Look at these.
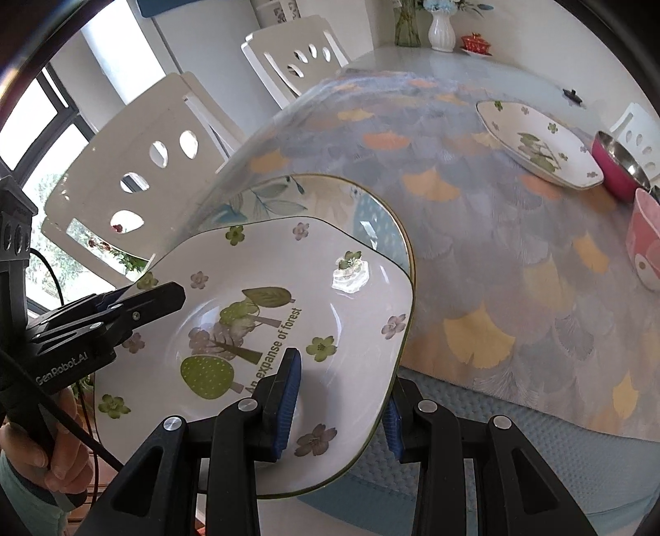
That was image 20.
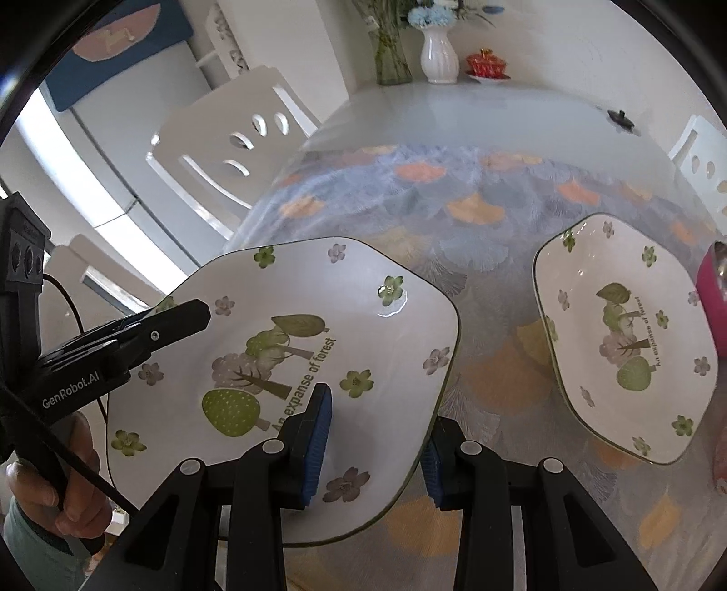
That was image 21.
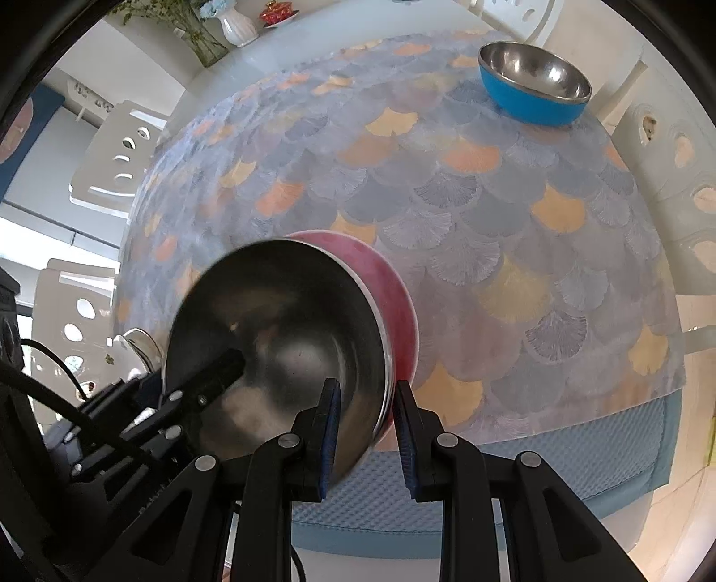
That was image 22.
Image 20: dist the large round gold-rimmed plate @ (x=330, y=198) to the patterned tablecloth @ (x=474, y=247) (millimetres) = 124
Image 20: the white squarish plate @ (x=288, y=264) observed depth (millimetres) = 165
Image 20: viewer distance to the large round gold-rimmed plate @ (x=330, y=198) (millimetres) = 198
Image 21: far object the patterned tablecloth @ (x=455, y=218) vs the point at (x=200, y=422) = patterned tablecloth @ (x=455, y=218)
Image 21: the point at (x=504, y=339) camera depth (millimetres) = 172
